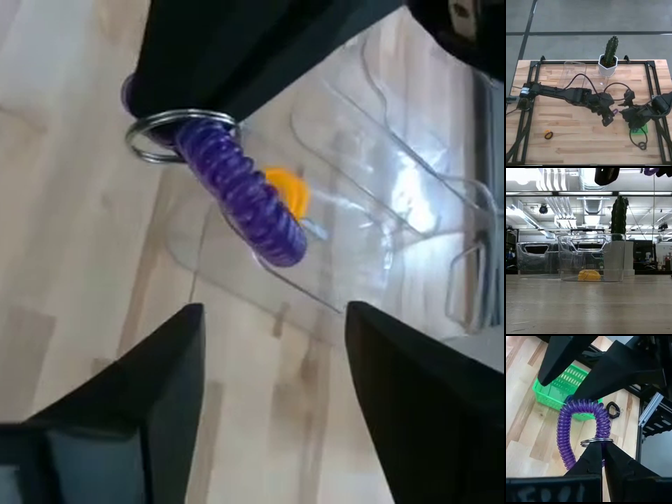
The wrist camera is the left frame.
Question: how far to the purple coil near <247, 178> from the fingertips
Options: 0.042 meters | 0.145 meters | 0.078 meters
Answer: 0.042 meters

